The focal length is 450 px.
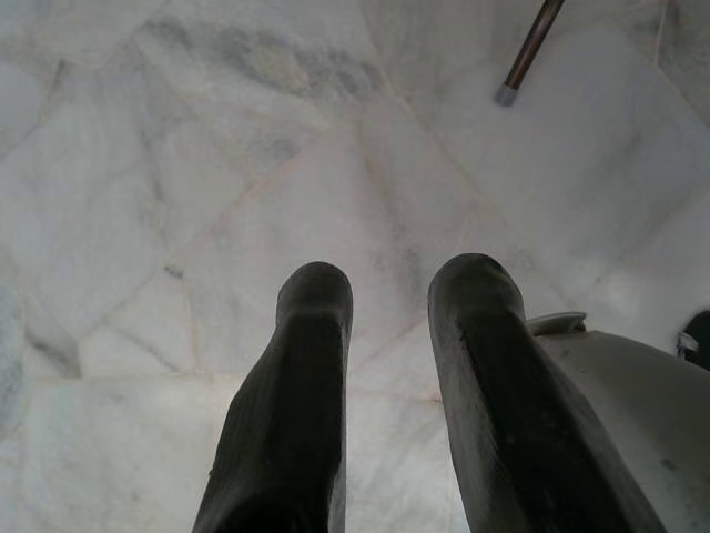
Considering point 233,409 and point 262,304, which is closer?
point 233,409

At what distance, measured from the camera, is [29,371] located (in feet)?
2.275

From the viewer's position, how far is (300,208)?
2.100ft

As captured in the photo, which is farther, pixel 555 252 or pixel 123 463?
pixel 123 463

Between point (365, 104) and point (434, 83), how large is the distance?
97mm

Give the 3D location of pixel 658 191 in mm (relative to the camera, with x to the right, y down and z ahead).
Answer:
(388, -94, 588)

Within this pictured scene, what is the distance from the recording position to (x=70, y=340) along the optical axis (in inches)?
26.93

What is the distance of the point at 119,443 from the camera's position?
0.685 m

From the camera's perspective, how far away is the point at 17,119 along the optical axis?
26.91 inches

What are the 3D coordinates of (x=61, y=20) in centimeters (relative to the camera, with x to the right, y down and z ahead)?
(-44.6, -36.3, 67.5)

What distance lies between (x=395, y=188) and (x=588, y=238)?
0.264 metres

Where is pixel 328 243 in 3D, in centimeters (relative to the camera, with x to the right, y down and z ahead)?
(-4.3, -2.8, 63.7)

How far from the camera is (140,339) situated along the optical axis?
0.672 meters

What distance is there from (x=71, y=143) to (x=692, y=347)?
3.006 ft

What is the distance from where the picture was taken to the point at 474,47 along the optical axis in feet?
2.001

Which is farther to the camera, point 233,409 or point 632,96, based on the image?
point 632,96

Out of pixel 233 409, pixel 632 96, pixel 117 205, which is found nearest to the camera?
pixel 233 409

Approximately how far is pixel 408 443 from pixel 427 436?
0.028 meters

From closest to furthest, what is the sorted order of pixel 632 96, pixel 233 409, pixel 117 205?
pixel 233 409, pixel 632 96, pixel 117 205

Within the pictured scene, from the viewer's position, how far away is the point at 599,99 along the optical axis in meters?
0.593

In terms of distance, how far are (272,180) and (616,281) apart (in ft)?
1.594

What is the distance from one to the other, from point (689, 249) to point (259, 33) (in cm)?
65.1

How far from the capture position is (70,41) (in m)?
0.674
